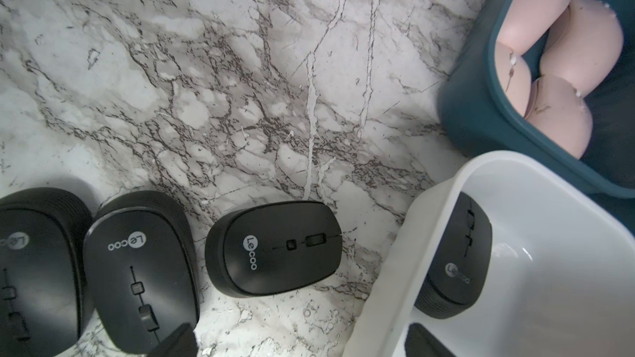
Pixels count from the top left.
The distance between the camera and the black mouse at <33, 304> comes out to 13.7 centimeters.
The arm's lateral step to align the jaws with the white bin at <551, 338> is 19.9 centimeters to the right.
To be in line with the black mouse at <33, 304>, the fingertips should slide 15.7 centimeters to the left.
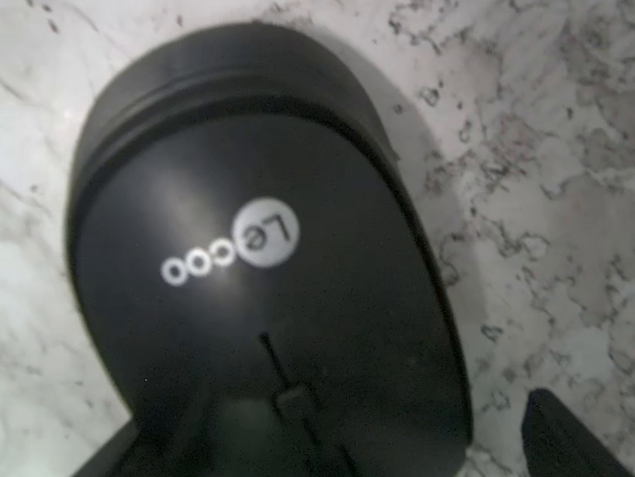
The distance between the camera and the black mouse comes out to 7.1 centimeters.
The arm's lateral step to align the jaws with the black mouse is 1.8 centimeters to the left.
